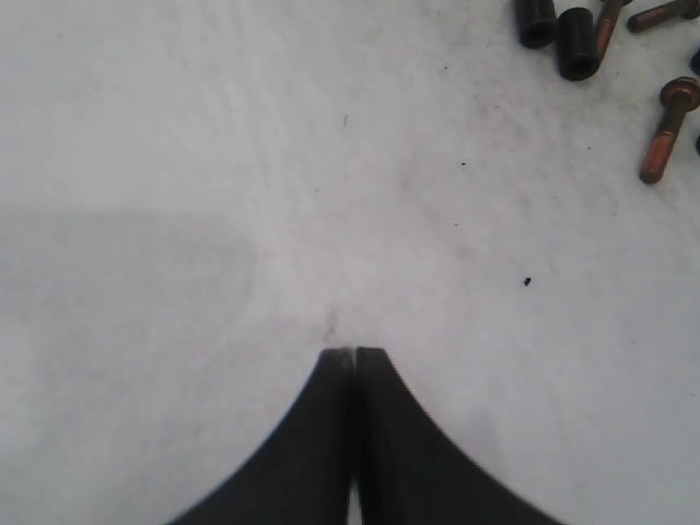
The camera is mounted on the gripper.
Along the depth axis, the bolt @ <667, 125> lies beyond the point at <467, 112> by 3.8cm.
